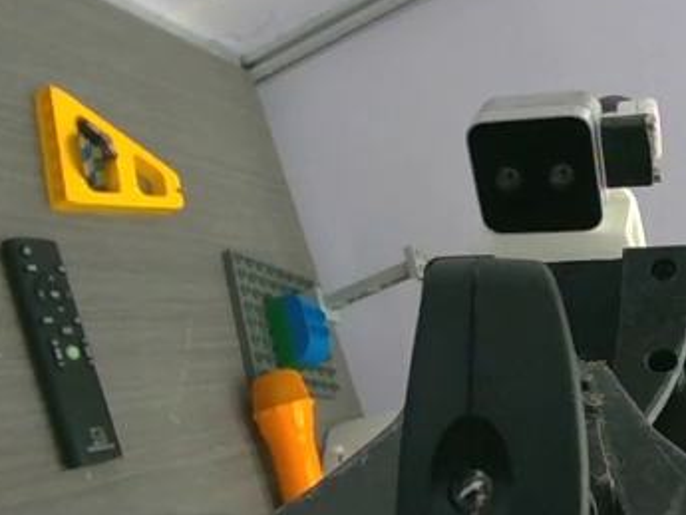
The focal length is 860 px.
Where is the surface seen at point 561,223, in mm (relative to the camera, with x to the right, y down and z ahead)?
(73, -11, 280)

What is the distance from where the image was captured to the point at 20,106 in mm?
677

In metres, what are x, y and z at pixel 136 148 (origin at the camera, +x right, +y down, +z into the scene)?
(-0.158, -0.087, 0.740)

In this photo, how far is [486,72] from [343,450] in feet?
1.40

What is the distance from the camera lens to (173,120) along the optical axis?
0.84m

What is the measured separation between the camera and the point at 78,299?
64.3 cm

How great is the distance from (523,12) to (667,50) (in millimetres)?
164

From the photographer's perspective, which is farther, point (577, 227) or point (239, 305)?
point (239, 305)

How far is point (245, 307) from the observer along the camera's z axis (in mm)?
798

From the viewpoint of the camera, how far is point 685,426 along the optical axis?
22.2cm

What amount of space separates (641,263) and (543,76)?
2.282 feet

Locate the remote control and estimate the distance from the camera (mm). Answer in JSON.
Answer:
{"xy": [60, 352], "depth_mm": 590}

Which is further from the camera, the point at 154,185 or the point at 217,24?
the point at 217,24

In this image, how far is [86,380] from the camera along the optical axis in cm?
59.8

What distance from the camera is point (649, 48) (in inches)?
33.20

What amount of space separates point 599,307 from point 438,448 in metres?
0.19

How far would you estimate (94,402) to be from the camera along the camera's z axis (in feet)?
1.96
